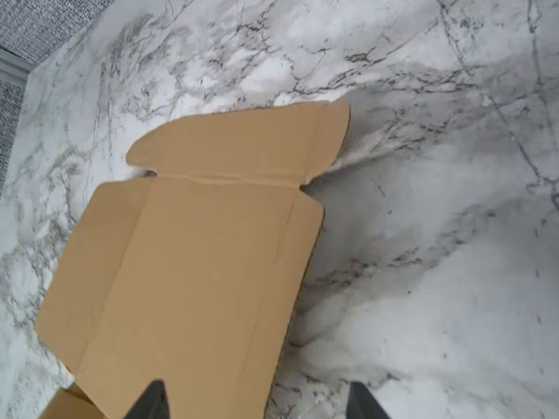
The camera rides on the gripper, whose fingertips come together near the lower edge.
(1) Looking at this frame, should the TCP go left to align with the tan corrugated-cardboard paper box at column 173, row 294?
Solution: yep
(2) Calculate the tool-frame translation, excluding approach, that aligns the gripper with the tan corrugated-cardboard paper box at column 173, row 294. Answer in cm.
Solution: 5.0 centimeters to the left / 4.2 centimeters down
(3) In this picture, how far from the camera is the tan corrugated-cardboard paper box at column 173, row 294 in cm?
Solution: about 19.8 centimeters
